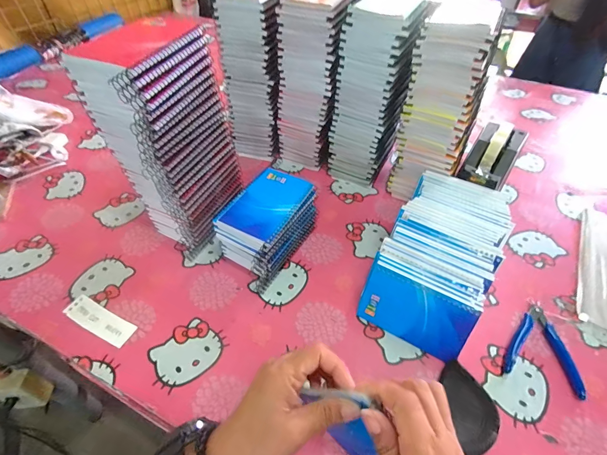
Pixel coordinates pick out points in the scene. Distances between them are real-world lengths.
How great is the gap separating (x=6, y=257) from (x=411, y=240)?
1.981 feet

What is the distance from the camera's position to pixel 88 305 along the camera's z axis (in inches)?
17.72

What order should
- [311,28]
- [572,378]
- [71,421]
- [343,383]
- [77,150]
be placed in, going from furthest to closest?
[71,421] > [77,150] > [311,28] > [572,378] > [343,383]

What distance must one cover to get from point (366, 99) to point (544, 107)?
2.321 ft

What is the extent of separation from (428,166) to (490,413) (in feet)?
1.174

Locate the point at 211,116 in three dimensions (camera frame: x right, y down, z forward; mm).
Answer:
(-124, -149, 442)

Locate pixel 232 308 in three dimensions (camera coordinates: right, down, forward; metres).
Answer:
(-0.098, 0.112, 0.453)

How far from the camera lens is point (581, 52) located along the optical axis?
134.7cm

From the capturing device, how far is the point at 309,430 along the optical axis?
24.0 cm

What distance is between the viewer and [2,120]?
68.0 centimetres

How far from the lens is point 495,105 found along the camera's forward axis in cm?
90.8

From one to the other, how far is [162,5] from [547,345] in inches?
70.03

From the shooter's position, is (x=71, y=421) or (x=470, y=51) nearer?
(x=470, y=51)

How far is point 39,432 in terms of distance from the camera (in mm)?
1011

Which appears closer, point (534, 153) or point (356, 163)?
point (356, 163)

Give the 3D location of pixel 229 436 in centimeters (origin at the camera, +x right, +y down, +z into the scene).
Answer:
(-5.4, 15.1, 23.8)

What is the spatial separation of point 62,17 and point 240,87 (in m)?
1.020

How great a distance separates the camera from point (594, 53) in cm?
134.3

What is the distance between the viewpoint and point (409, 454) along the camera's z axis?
205mm

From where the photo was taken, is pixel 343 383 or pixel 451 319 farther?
pixel 451 319

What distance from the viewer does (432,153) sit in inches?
20.95

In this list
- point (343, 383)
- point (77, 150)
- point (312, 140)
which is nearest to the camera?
point (343, 383)

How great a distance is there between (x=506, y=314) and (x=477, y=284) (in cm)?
9.5
